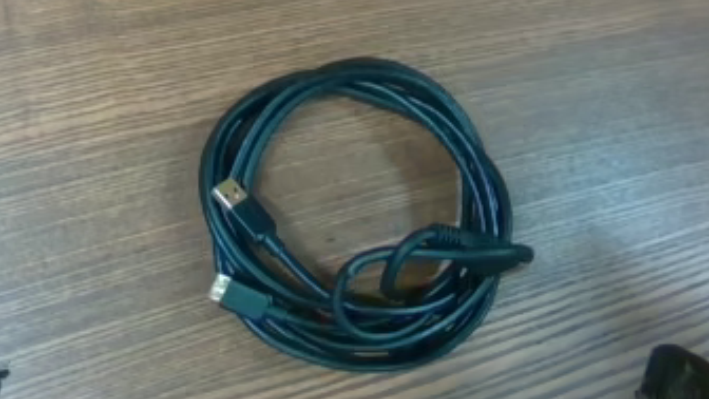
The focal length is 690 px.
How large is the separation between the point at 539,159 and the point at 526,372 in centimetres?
11.0

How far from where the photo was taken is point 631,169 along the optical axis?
388mm

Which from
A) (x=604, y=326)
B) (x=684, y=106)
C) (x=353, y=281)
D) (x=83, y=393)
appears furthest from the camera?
(x=684, y=106)

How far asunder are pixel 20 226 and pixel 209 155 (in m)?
0.09

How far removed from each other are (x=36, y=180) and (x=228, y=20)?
120 mm

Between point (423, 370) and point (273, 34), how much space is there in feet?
0.59

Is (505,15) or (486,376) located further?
(505,15)

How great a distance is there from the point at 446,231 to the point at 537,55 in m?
0.15

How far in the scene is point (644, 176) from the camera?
39.0 cm

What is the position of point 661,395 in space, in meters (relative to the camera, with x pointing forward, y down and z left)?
(0.095, 0.026, -0.040)

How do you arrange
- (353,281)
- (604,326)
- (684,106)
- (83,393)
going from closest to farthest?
(83,393)
(353,281)
(604,326)
(684,106)

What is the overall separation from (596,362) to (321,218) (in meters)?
0.16

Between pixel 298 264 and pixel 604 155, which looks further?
pixel 604 155

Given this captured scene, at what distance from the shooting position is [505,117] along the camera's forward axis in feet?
1.22

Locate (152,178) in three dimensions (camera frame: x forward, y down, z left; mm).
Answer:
(315, -10, 94)

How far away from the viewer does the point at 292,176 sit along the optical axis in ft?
1.09

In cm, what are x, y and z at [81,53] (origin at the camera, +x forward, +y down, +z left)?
(31.4, -6.9, 13.0)

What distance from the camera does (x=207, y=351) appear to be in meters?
0.31

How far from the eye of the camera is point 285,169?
1.093 feet

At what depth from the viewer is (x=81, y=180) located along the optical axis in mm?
306

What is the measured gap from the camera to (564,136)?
38.0cm

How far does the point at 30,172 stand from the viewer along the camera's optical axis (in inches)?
11.82

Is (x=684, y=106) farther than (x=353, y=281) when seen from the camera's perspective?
Yes
